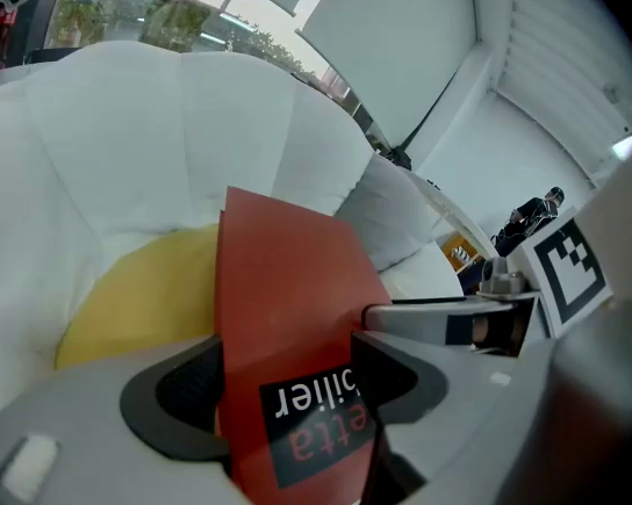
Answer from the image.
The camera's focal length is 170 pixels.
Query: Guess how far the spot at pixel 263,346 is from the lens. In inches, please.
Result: roughly 3.8 in
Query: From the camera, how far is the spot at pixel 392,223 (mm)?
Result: roughly 356 mm
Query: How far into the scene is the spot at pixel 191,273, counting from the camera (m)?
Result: roughly 0.160 m
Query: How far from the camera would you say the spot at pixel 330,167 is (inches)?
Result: roughly 13.2 in
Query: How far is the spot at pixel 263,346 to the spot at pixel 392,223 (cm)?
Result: roughly 34.3 cm
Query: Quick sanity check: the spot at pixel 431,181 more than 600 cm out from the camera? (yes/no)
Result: no
